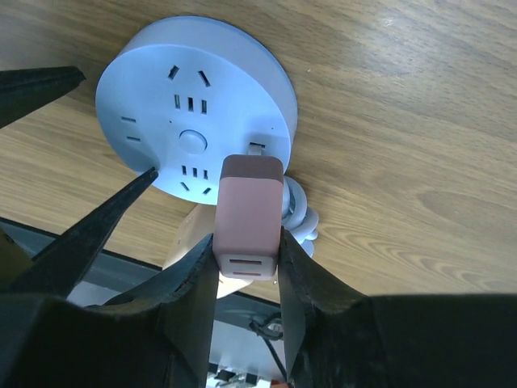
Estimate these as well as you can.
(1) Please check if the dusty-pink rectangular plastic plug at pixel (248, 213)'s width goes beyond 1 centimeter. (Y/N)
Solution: Y
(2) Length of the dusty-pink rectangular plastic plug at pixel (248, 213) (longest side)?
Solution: 5.3 centimeters
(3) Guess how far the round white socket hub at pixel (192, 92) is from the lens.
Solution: 14.0 centimeters
